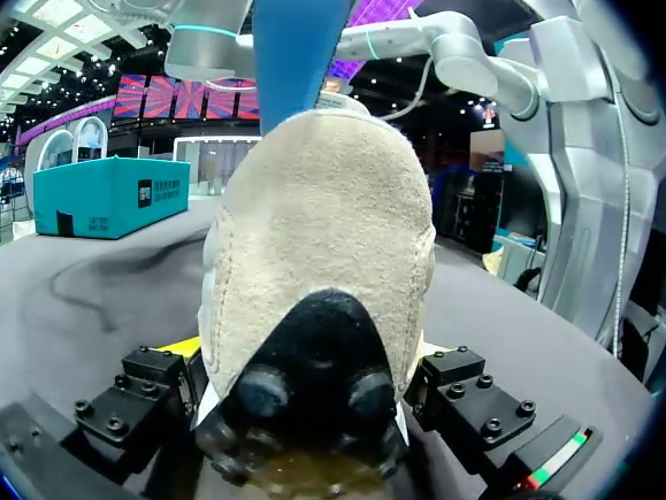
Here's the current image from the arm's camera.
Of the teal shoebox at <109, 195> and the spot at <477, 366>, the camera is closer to the spot at <477, 366>.
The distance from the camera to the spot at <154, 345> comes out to 11.6 centimeters.
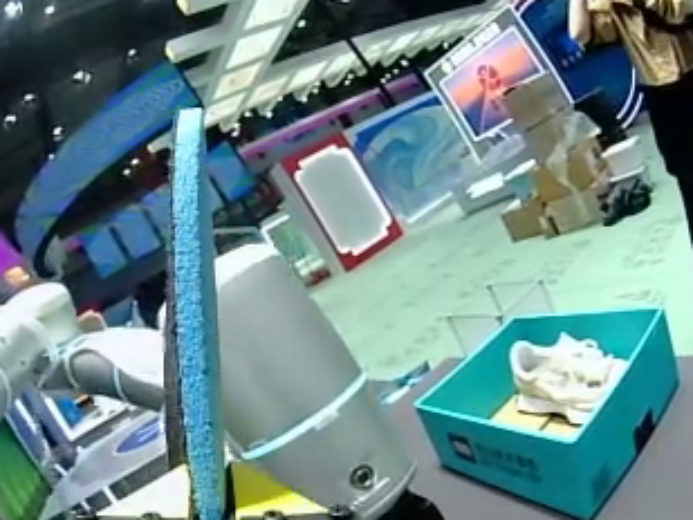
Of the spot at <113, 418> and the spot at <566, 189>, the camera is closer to the spot at <566, 189>.
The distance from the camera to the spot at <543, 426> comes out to 75.9 centimeters.
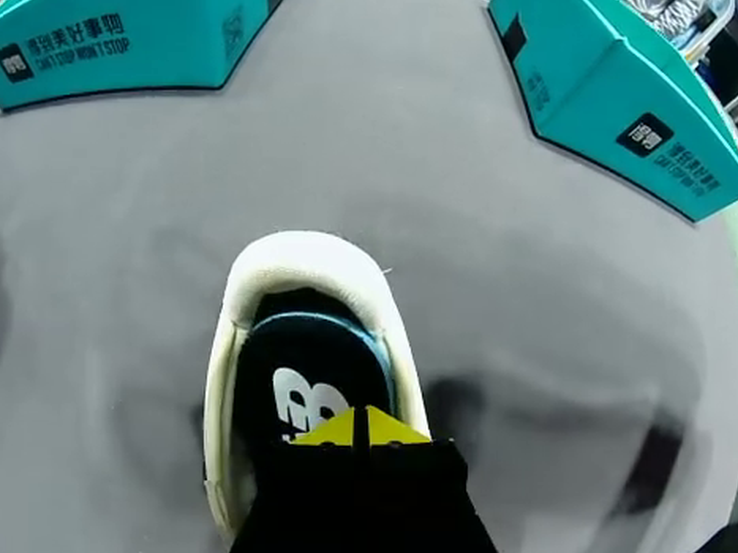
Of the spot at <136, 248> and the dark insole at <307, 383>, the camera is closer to the dark insole at <307, 383>.
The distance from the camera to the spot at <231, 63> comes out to 23.1 centimeters.
